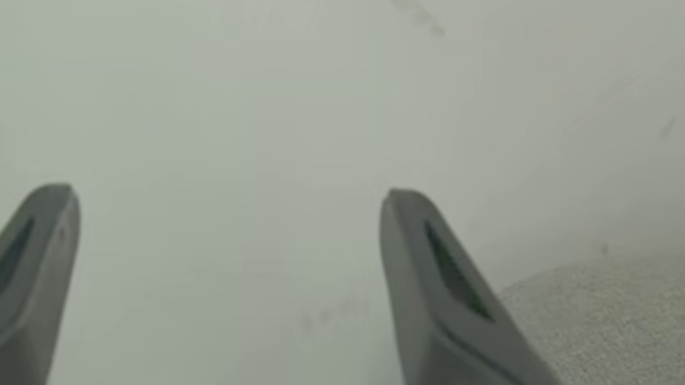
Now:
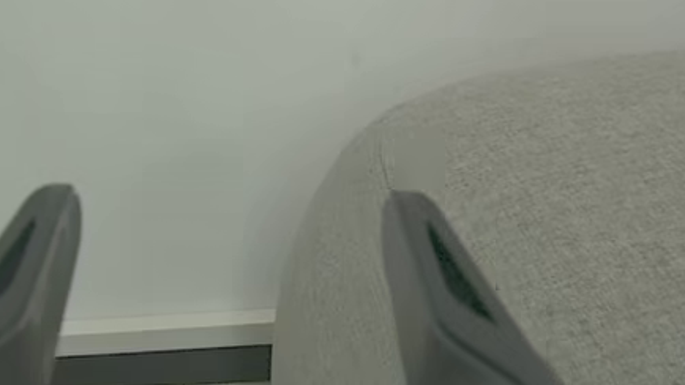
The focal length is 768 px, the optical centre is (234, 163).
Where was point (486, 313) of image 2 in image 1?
on the gripper
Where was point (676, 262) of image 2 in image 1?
out of view
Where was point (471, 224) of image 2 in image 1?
out of view
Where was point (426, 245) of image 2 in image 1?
on the gripper
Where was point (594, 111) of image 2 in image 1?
out of view
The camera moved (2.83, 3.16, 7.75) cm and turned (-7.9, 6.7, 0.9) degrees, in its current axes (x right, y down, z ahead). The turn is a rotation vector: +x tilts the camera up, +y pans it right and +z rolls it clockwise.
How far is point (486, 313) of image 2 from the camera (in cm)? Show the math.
Match in image 1: it moves with the camera, so can't triangulate
Depth ≈ 8.5 cm
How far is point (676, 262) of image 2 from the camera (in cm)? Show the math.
Match in image 1: out of view, so can't triangulate
Depth ≈ 21.0 cm
